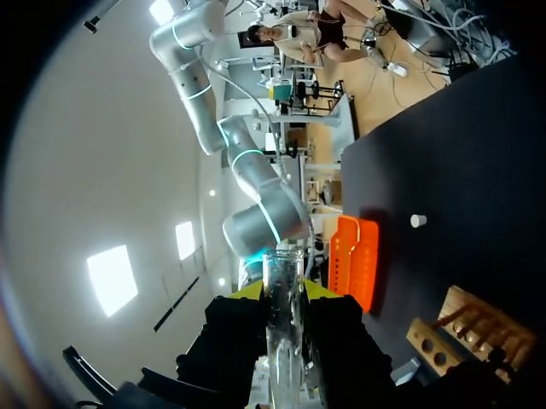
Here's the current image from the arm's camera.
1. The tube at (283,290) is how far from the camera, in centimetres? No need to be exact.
Maybe 11 cm.
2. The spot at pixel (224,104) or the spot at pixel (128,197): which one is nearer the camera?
The spot at pixel (128,197) is nearer the lens.
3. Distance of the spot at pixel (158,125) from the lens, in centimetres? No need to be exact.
Depth: 197 cm.
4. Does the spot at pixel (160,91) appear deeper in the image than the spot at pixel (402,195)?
Yes.
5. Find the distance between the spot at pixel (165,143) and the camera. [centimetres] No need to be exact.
About 226 cm from the camera.
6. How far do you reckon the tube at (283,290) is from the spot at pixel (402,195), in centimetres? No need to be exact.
33 cm
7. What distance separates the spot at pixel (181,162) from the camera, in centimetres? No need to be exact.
Around 284 cm.
